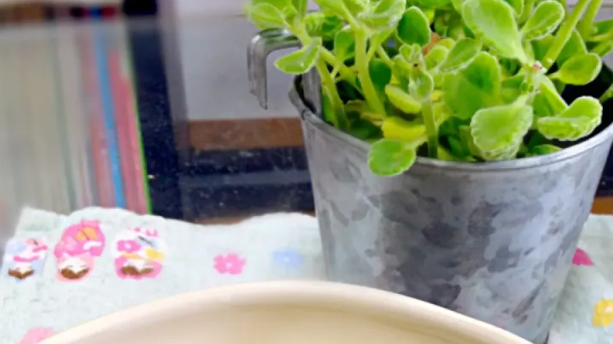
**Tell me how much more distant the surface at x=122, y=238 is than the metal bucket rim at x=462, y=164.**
Roughly 0.132 metres farther from the camera.

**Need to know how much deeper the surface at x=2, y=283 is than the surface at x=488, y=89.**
It's 0.132 metres farther away.

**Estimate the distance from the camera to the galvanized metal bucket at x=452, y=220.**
Close to 0.437 metres.

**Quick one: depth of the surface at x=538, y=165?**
About 0.423 metres.

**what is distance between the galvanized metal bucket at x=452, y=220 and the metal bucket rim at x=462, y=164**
I'd say 0.023 metres.

